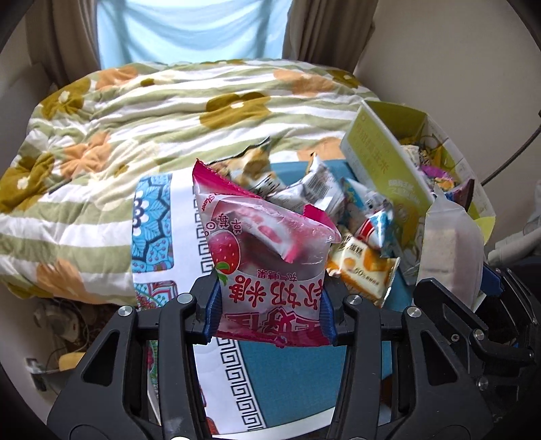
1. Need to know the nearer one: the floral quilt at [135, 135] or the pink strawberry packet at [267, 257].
The pink strawberry packet, by the look of it.
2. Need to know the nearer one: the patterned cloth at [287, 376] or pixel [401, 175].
The patterned cloth at [287, 376], by the look of it.
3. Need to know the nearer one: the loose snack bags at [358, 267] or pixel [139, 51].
The loose snack bags at [358, 267], by the look of it.
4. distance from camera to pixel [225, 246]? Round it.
9cm.
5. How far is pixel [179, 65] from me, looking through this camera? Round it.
I'd estimate 85cm.
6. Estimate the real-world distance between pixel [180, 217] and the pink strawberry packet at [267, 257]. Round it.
The distance is about 24cm.
